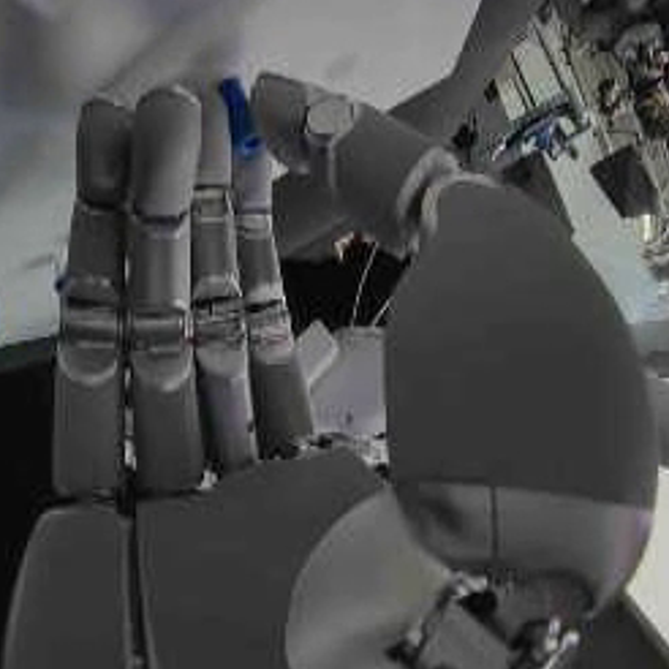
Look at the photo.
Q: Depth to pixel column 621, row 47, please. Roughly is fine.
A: 1387 millimetres
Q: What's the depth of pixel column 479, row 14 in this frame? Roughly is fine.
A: 155 millimetres
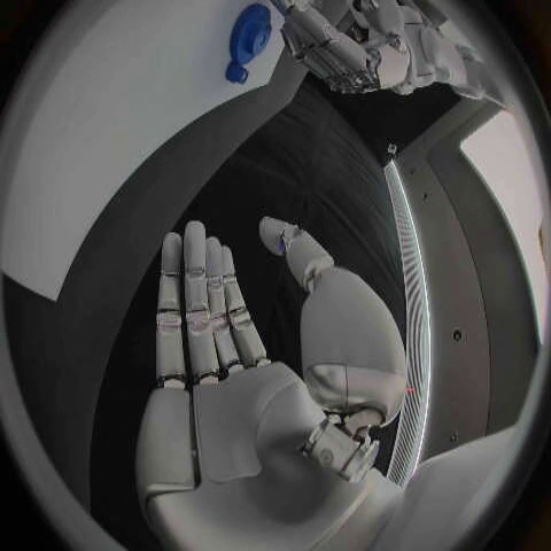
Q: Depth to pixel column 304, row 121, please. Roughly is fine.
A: 1016 millimetres
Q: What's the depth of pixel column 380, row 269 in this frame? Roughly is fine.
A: 1017 millimetres
